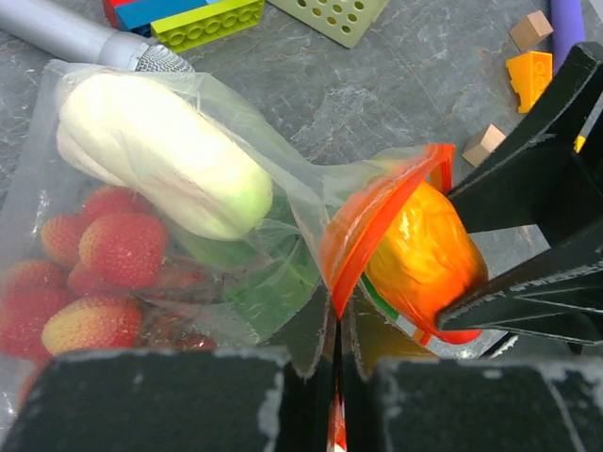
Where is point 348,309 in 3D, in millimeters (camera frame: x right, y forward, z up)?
(12, 104, -21)

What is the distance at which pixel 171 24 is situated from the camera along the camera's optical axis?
1.021 feet

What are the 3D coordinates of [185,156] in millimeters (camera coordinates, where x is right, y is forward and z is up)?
(-46, 168, 28)

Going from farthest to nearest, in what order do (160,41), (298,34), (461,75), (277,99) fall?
(461,75) → (298,34) → (277,99) → (160,41)

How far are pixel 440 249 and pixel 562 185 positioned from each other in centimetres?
8.7

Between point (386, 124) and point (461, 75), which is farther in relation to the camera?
point (461, 75)

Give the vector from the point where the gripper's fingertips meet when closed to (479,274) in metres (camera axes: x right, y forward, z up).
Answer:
(0.067, 0.031, -0.003)

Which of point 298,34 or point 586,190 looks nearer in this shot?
point 586,190

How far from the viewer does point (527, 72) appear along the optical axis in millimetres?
423

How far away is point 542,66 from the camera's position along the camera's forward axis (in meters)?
0.422

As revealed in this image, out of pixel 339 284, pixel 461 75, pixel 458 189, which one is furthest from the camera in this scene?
pixel 461 75

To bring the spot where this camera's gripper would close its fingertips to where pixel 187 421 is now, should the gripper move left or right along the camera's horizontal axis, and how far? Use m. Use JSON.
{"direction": "left", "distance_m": 0.023}

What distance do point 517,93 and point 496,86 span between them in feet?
0.101

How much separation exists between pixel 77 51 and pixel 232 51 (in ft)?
0.385

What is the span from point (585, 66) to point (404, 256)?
112mm

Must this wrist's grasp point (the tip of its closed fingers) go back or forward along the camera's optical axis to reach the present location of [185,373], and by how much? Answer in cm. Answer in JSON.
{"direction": "back", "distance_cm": 11.5}

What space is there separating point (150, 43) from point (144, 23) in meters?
0.031

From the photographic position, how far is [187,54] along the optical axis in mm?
342

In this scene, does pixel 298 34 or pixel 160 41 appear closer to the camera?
pixel 160 41

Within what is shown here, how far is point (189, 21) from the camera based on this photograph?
0.316 metres

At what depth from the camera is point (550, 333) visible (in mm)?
177

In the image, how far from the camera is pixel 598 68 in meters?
0.157

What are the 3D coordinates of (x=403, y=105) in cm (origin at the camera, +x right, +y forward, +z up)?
(10.1, 39.3, 11.8)

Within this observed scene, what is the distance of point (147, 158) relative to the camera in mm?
172

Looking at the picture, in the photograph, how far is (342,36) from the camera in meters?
0.372

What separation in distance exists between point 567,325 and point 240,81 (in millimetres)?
298

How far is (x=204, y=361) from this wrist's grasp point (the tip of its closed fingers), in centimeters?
11.6
